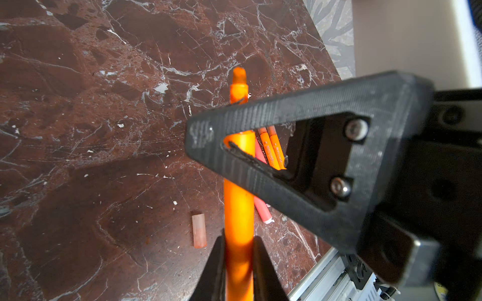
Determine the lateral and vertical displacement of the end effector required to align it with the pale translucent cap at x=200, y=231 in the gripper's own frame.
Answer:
Left 4.8 centimetres, then down 9.0 centimetres
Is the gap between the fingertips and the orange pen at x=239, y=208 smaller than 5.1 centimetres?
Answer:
Yep
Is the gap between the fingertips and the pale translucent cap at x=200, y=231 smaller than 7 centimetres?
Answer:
Nope
